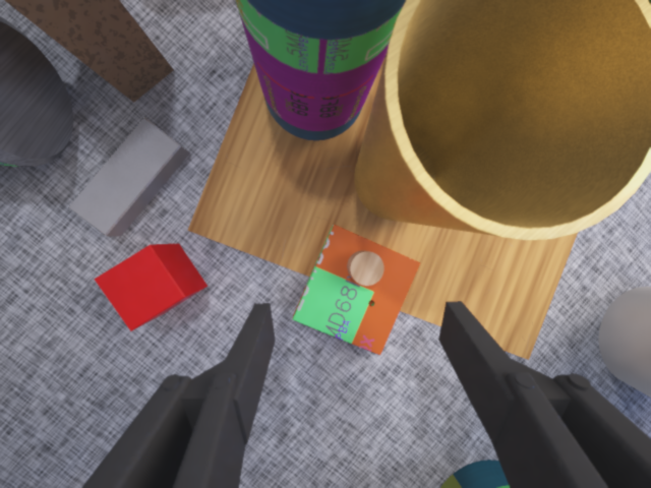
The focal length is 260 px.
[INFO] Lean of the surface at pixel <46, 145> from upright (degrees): 0
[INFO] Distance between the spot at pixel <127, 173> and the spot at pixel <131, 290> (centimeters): 6.6
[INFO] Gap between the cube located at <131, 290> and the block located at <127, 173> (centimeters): 2.2
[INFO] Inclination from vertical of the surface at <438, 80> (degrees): 7
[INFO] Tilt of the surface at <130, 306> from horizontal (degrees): 0
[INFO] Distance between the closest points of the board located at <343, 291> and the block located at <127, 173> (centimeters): 9.9
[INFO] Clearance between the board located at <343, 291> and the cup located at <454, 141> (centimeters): 1.6
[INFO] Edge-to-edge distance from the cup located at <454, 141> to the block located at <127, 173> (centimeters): 10.1
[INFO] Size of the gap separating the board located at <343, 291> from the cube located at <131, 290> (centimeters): 5.6
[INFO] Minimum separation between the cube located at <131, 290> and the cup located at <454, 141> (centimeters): 10.7
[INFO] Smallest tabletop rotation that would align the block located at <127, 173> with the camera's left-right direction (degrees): 51
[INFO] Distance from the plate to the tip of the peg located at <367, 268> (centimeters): 1.2
